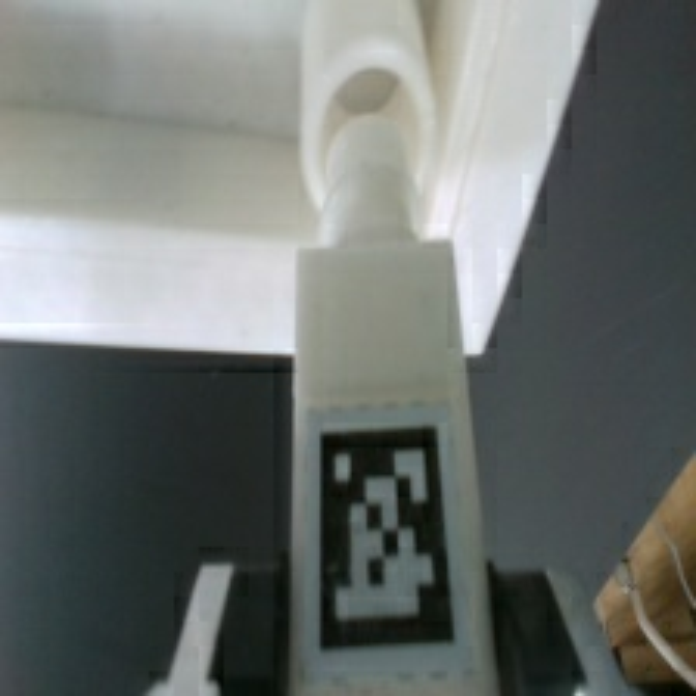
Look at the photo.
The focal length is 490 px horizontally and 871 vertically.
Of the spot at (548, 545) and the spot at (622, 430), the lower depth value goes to the spot at (622, 430).
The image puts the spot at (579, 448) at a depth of 24.4 centimeters.
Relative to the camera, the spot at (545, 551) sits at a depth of 28.9 centimeters.
